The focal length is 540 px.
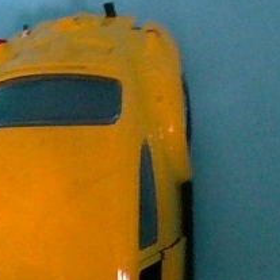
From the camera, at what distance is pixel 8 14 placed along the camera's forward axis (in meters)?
0.135

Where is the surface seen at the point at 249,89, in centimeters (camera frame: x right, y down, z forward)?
(2.4, -1.1, 12.1)

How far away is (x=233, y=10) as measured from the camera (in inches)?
4.82

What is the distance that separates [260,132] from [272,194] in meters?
0.014

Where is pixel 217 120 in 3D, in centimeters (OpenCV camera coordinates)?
(1.7, -0.4, 12.2)

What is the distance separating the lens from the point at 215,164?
0.121 meters

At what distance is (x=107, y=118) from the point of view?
8.9 centimetres

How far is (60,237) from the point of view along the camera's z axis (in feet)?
0.269

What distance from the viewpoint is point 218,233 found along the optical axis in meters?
0.121

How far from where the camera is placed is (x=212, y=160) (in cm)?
12.2

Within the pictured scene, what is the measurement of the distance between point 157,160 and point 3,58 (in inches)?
1.39

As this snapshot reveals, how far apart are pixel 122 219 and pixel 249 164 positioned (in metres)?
0.047

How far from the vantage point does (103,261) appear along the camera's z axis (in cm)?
8.1

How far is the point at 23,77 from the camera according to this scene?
0.095 metres

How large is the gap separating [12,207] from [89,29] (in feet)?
0.143

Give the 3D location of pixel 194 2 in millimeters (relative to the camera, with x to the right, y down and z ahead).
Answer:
(12, -31, 124)
